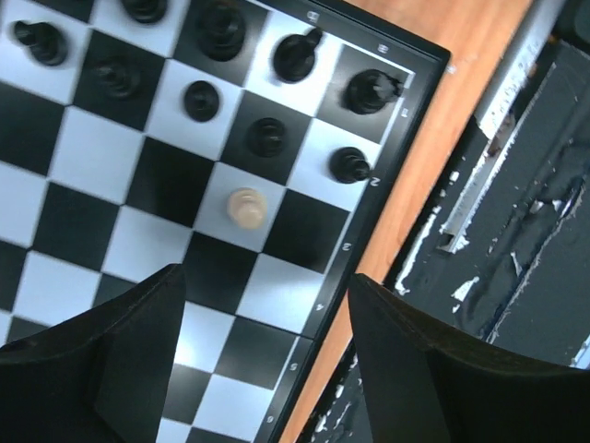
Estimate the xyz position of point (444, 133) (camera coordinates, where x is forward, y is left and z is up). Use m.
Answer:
(0.196, -0.071, 0.042)

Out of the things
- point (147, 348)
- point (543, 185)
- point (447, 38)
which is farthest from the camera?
point (543, 185)

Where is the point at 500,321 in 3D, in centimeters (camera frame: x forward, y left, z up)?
(22.1, -11.0, -5.4)

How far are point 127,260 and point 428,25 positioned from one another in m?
0.170

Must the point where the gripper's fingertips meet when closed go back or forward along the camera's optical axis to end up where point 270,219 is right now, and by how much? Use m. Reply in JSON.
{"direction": "forward", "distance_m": 0.027}

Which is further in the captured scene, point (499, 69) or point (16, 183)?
point (499, 69)

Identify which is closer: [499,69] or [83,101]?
[83,101]

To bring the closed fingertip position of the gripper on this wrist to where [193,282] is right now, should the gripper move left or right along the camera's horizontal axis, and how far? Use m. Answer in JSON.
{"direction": "left", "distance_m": 0.035}

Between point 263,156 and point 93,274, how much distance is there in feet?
0.299

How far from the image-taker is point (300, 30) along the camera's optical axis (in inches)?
6.30

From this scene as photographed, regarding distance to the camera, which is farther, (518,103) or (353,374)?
(353,374)

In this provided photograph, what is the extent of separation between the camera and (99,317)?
0.087 meters

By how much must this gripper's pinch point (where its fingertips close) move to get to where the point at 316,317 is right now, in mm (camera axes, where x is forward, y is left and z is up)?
(42, -21, -25)

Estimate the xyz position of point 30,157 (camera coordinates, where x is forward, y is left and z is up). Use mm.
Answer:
(155, 108, 26)

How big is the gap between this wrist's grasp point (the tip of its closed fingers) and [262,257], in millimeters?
31

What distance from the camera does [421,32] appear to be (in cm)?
18.3

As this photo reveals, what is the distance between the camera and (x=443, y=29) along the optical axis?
0.606 feet

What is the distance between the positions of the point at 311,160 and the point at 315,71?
36 mm

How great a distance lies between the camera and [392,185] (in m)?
0.181

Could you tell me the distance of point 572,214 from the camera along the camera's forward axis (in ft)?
0.693

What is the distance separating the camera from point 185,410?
0.191m

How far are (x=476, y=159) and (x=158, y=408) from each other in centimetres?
17.9

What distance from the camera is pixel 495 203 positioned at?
0.685 ft

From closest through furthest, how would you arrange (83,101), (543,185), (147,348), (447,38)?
1. (147,348)
2. (83,101)
3. (447,38)
4. (543,185)

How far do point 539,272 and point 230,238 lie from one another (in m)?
0.164

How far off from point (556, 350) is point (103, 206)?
0.248m

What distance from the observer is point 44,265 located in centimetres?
16.5
